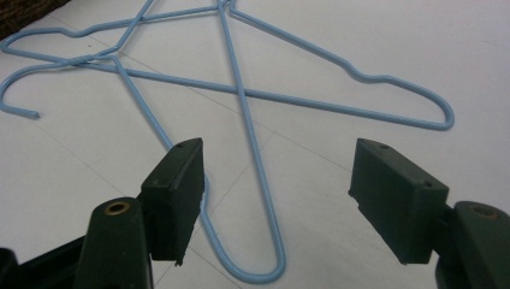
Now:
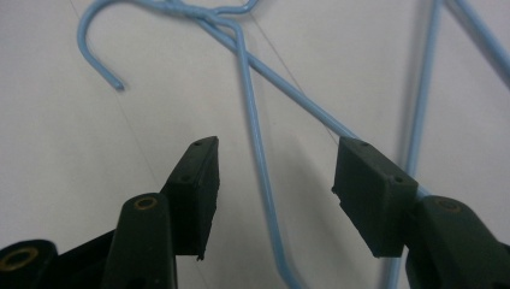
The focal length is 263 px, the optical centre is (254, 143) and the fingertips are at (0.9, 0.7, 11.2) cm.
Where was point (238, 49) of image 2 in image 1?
[119, 69]
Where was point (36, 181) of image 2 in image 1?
out of view
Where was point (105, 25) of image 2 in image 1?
[17, 89]
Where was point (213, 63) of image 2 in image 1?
[103, 82]
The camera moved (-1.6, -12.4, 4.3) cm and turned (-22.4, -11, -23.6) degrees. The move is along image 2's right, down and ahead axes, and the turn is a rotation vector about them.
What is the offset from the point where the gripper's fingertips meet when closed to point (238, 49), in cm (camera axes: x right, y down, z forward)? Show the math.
In image 1: (119, 69)
Lens distortion: small
Without the rotation = (119, 69) rotated by (22.4, 11, 23.6) degrees = (222, -101)
Shift in y = -101 - 49 = -150 px
Pixels from centre = -101 - 143 = -244 px
Depth = (focal length * move down - pixels from centre * move ahead) / shift = (263 * (-12.4) - (-244) * 4.3) / (-150) = (-3261.2 - (-1049.2)) / (-150) = -2212 / (-150) = 14.7 cm
Right of the camera = (x - centre x) * depth / focal length = (238 - 254) * 14.7 / 263 = -0.9 cm
Down from the camera = (y - centre y) * depth / focal length = (49 - 143) * 14.7 / 263 = -5.3 cm
From the fingertips = (right, down, depth) - fingertips = (-0.9, -5.3, 14.7) - (0.9, 0.7, 11.2) = (-1.8, -6.0, 3.5) cm
Between the fingers? no
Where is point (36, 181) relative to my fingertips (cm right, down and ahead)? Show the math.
In image 1: out of view, so can't triangulate
Depth ≈ 14.5 cm
Right of the camera ≈ -12.2 cm
Down from the camera ≈ 2.1 cm
From the fingertips = (right, down, depth) - fingertips = (-12.2, 2.1, 14.5) - (0.9, 0.7, 11.2) = (-13.1, 1.4, 3.3) cm
Between the fingers? no
